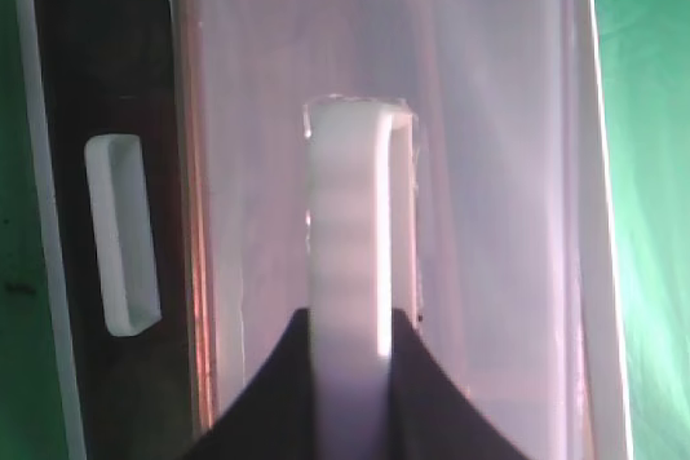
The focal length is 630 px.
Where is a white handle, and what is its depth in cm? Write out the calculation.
Position in the image: (115, 154)
Edges: (111, 135), (135, 335)
Span in the image = √((135 − 111)² + (335 − 135)²) = 201 px
Real span ≈ 11.1 cm
Depth = focal length × real span / span in the image = 630 × 11.1 / 201 = 34.8 cm
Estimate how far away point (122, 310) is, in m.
0.332
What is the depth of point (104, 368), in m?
0.382
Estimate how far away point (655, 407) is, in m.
0.512
